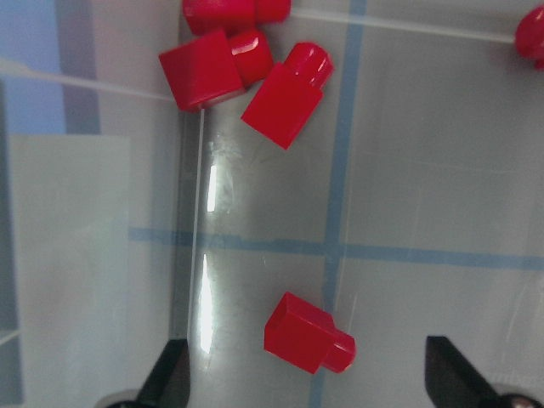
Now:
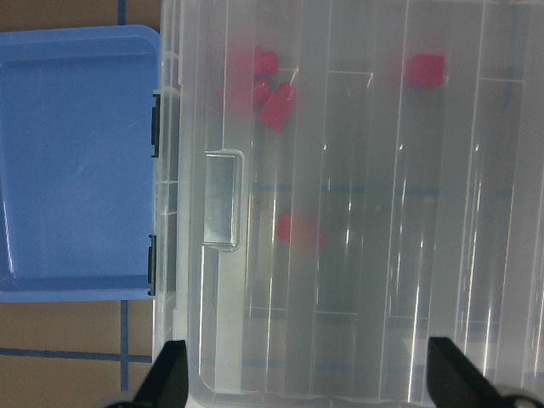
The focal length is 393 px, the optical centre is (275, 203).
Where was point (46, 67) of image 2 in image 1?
out of view
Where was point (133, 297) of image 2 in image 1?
out of view
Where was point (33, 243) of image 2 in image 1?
out of view
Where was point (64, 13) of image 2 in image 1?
out of view
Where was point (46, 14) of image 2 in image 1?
out of view
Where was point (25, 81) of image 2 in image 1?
out of view
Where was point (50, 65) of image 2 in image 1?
out of view
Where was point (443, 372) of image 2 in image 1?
on the gripper
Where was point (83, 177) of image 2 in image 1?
out of view
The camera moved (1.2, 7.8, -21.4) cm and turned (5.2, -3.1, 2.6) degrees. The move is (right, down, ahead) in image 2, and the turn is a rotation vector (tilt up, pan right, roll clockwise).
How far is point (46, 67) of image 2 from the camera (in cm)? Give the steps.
Same point in image 1: out of view, so can't triangulate
Depth by eye ≈ 49.7 cm
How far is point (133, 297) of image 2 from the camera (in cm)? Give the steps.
Same point in image 1: out of view, so can't triangulate
Depth by eye ≈ 50.5 cm
